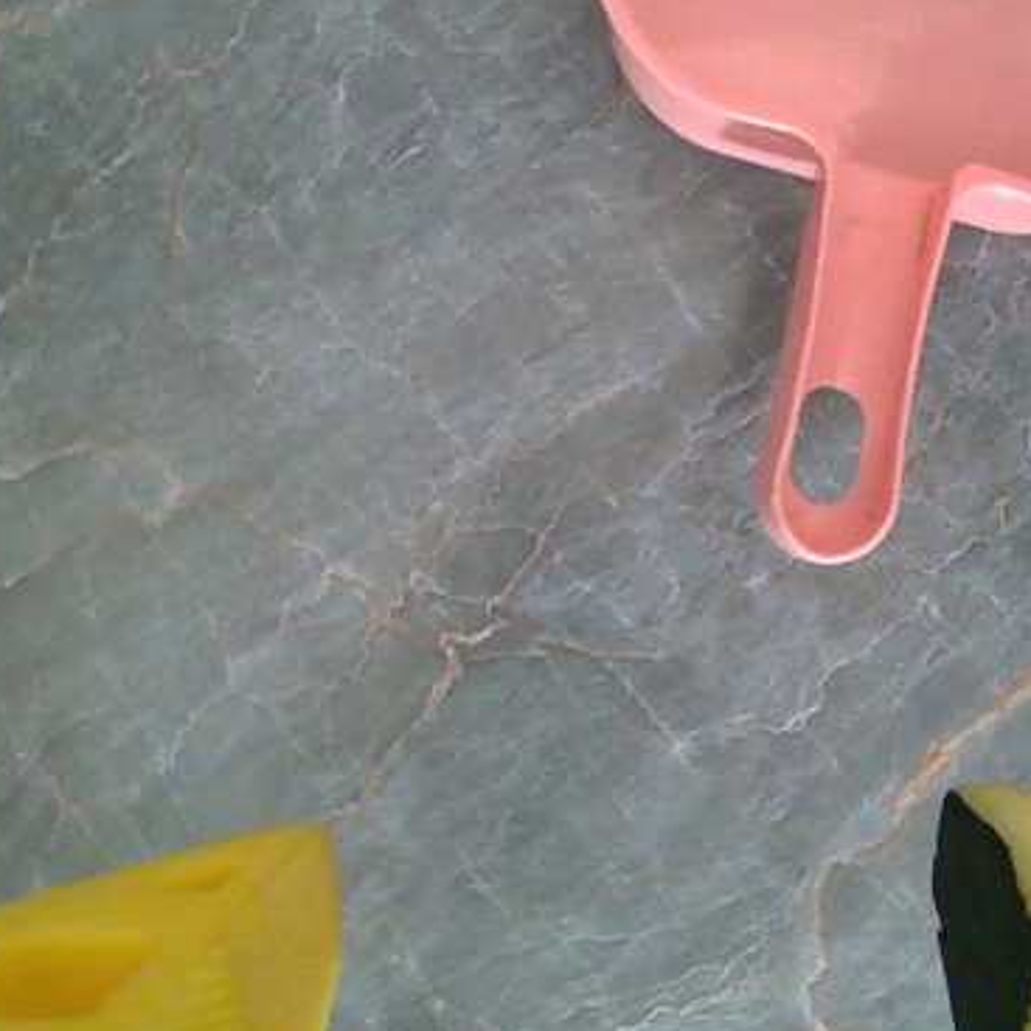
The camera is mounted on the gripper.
gripper opening for the dustpan handle	0.025 metres
